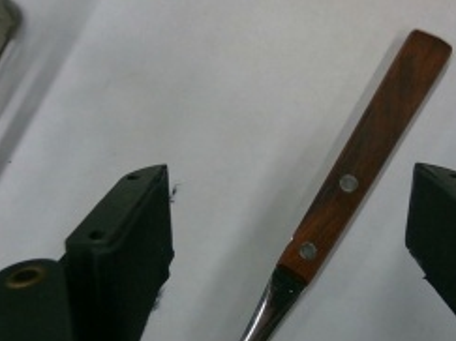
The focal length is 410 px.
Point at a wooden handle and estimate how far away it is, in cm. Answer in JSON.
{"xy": [423, 55], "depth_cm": 14.1}
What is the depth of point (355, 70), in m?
0.152
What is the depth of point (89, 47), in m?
0.165
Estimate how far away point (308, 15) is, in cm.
15.7
